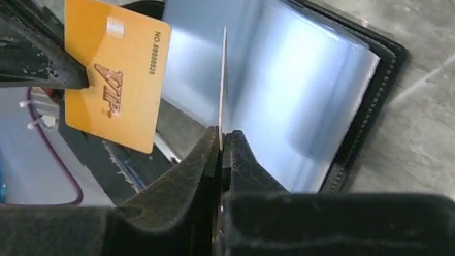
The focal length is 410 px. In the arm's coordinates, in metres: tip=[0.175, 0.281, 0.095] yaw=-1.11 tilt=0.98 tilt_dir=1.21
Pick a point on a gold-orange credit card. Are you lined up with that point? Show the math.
Gold-orange credit card: pixel (121, 45)
Where the gripper would land if it went straight down: (338, 98)
Offset right in the picture ≈ -0.079 m
Offset up in the picture ≈ 0.025 m
Picture right, in the arm's axes = (cos(yaw), sin(yaw)) = (cos(-1.11), sin(-1.11)) = (0.445, -0.896)
Picture up, in the arm's axes = (-sin(yaw), cos(yaw)) = (0.896, 0.445)
Move = offset right * picture right + offset up * picture up = -0.079 * (0.445, -0.896) + 0.025 * (0.896, 0.445) = (-0.013, 0.082) m
New position = tip + move = (0.175, 0.281) + (-0.013, 0.082) = (0.162, 0.363) m
Distance to move = sqrt((-0.013)^2 + 0.082^2) = 0.083 m
Lined up (within 0.02 m)? 0.083 >= 0.02, so no
